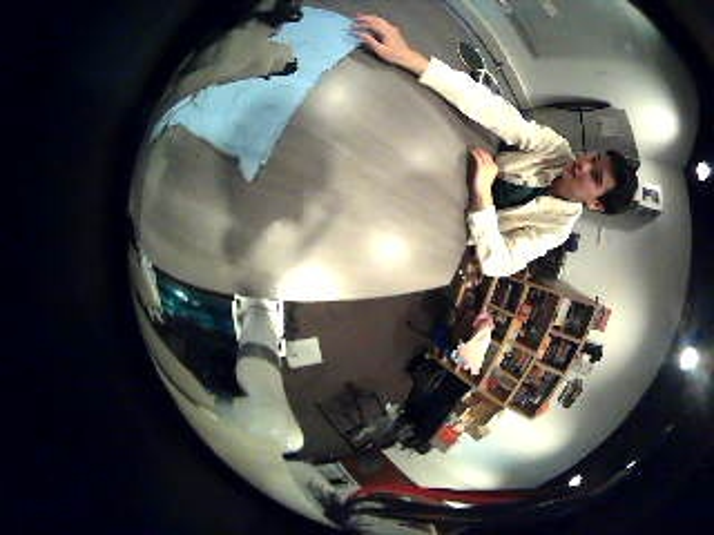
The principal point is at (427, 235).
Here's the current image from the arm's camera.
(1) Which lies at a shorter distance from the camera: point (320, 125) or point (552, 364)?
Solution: point (320, 125)
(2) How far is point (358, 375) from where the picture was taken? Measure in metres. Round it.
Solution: 1.3 metres
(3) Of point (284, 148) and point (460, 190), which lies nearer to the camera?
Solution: point (284, 148)
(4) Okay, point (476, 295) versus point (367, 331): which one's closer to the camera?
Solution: point (367, 331)
